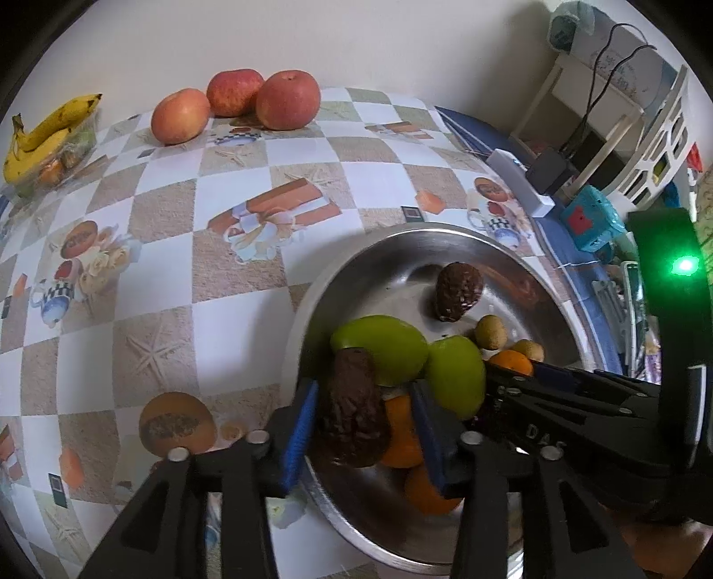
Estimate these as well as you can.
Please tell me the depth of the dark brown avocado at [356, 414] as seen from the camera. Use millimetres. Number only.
107
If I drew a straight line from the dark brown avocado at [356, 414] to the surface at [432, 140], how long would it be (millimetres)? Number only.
373
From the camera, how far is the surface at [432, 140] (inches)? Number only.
12.7
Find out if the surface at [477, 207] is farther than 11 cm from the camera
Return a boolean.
True
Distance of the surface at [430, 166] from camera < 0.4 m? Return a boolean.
True
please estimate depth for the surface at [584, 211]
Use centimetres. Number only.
28.7
